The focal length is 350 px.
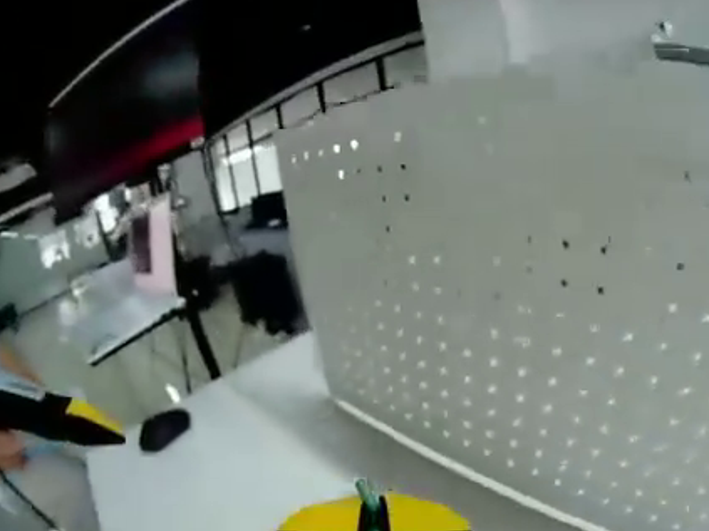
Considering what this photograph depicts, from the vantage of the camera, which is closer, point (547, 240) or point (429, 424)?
point (547, 240)

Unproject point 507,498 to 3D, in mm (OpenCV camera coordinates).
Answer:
(154, 228, 275)

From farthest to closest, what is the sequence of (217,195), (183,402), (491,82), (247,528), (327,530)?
(217,195)
(183,402)
(247,528)
(491,82)
(327,530)

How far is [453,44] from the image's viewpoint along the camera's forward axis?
7.594 ft

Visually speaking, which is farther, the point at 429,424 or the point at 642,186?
the point at 429,424

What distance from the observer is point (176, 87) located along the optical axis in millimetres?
559

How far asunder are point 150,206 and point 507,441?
885 millimetres

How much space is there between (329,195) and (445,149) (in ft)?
0.477

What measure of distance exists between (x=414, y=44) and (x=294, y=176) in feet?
12.472

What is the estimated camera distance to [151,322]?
26.33 inches

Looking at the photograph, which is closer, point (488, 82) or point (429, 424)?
point (488, 82)

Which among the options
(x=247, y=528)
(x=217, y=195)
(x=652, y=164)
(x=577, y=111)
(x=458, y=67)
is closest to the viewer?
(x=652, y=164)

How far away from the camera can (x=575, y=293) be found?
197mm

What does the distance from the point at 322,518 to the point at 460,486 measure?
30.5 cm

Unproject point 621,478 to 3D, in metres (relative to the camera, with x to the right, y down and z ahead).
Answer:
(0.210, 0.156, 0.181)

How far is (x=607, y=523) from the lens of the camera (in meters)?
0.191

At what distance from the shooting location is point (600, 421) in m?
0.194

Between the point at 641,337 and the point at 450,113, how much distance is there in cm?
19.6

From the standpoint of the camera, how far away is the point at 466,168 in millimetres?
235

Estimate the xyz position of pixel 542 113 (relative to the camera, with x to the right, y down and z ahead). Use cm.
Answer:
(11.0, -9.9, 18.2)

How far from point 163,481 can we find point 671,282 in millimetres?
565

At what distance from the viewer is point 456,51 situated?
2320 mm

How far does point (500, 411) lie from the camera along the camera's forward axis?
268mm
